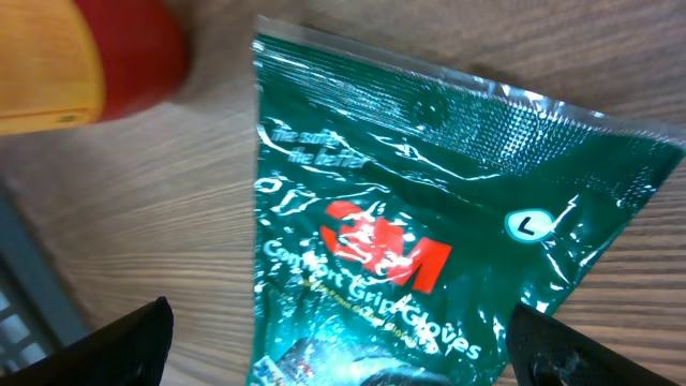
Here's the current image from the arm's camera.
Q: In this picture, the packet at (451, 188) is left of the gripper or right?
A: right
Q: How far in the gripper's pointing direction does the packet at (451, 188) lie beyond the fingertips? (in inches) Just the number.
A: 1.8
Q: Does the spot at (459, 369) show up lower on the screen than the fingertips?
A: yes
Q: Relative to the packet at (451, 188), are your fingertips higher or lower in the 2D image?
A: lower
